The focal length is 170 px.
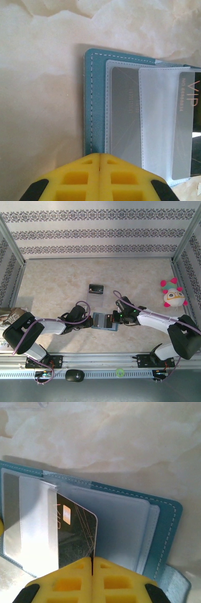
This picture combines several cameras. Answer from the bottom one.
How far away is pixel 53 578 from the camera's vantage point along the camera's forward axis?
0.066 meters

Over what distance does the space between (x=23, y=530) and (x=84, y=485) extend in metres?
0.077

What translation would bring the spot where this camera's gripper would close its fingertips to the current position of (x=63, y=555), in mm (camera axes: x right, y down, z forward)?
(-23, 4, 31)

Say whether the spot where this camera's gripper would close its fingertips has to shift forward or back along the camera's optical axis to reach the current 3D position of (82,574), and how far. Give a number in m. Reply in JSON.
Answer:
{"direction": "back", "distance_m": 0.023}

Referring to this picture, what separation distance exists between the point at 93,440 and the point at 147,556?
0.283 ft

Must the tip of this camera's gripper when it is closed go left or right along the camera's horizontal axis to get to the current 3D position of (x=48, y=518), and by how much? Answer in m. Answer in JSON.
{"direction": "left", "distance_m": 0.037}

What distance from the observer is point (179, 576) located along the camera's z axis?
10.4 centimetres

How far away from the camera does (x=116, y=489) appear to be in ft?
0.369

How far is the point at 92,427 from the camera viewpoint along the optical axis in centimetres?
11.4

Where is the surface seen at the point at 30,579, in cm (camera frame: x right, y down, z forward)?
(-7.3, 8.0, 16.4)

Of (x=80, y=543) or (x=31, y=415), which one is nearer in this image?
(x=80, y=543)

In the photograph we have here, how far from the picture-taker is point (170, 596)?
0.109m

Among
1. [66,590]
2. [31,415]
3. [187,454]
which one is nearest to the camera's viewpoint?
[66,590]

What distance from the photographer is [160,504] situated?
102 mm

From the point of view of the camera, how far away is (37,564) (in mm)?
150

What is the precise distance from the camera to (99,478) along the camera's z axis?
11.7 cm

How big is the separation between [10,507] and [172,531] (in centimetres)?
14.0

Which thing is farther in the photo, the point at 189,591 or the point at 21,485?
the point at 21,485

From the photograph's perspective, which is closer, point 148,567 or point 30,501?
point 148,567

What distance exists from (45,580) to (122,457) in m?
0.084

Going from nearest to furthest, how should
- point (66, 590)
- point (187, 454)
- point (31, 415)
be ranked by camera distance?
point (66, 590)
point (187, 454)
point (31, 415)

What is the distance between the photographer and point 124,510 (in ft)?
0.353

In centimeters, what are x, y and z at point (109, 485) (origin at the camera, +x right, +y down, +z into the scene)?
(0.6, -1.2, 11.5)

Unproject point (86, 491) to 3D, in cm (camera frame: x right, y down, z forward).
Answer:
(-1.0, -0.8, 11.7)

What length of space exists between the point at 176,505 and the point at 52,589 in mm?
80

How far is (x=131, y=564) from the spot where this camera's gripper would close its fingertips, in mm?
33
